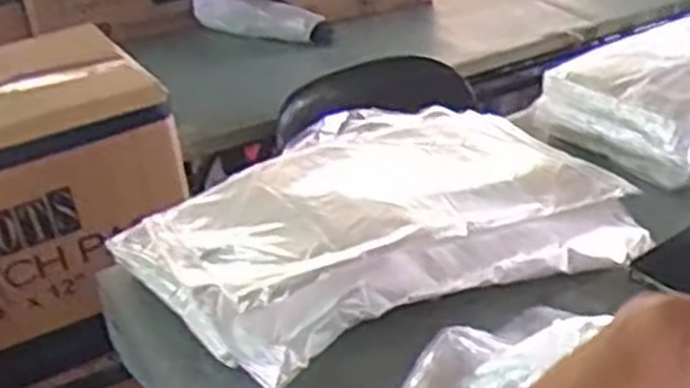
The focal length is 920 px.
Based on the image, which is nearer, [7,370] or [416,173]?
[416,173]

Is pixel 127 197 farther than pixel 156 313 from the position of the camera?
Yes

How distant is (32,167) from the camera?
142.2 cm

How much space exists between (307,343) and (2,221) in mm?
757

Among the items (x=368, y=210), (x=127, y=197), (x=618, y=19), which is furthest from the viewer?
(x=618, y=19)

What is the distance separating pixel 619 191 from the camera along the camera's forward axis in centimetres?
92.2

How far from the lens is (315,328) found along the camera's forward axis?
2.578 feet

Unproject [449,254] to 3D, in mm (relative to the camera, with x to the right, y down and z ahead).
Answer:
(96, 56, 841)

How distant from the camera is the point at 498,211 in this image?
0.890 m

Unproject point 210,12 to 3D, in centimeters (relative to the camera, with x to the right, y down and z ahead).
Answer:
(-31.2, -42.7, 229.8)

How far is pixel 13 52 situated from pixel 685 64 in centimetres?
117.3

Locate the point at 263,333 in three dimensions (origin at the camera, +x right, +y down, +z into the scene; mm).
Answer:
(-71, 122, 812)

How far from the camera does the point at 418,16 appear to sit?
85.16 inches

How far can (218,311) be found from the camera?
0.826m

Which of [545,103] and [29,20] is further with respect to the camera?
[29,20]

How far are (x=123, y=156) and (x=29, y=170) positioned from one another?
13.2 centimetres

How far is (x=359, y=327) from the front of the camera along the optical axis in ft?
2.625

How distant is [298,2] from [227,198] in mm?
1218

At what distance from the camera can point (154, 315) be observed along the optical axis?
3.108 feet

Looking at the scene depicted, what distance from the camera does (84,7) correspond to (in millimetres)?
2452

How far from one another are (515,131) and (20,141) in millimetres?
770

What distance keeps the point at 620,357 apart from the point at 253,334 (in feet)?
1.910

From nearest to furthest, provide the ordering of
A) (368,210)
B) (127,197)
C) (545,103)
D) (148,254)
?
(368,210) < (148,254) < (545,103) < (127,197)
